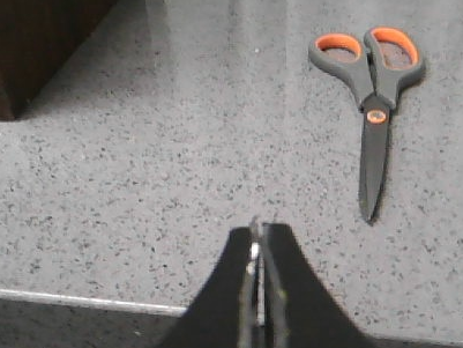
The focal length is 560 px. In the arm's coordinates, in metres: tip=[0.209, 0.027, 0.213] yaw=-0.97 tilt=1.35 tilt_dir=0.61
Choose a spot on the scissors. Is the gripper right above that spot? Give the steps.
Scissors: pixel (372, 93)
Where the gripper would land: below the image
Error right in the image ≈ 0.071 m
Error up in the image ≈ 0.224 m
Image right, in the arm's axes = (cos(yaw), sin(yaw)) = (cos(-0.97), sin(-0.97)) = (0.565, -0.825)
Image up, in the arm's axes = (-sin(yaw), cos(yaw)) = (0.825, 0.565)
Move = error right × image right + error up × image up = 0.071 × (0.565, -0.825) + 0.224 × (0.825, 0.565) = (0.225, 0.068) m
Target = tip + move = (0.209, 0.027) + (0.225, 0.068) = (0.434, 0.095) m
Distance to move = √(0.225² + 0.068²) = 0.235 m
Lined up (within 0.02 m)? 0.235 ≥ 0.02, so no
